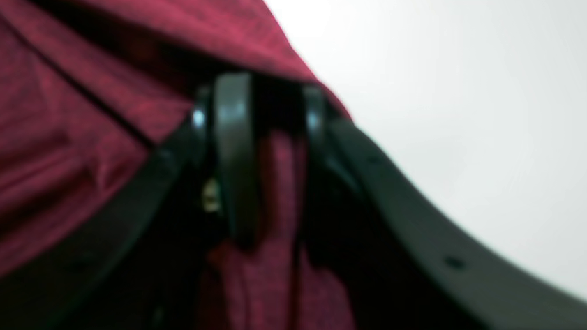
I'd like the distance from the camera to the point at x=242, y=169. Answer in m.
0.089m
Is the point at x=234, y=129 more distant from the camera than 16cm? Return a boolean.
false
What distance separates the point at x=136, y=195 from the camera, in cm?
7.2cm
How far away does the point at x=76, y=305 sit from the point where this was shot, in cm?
4.8cm
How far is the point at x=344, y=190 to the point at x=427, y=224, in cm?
2.1cm
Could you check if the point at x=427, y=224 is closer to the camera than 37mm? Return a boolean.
false
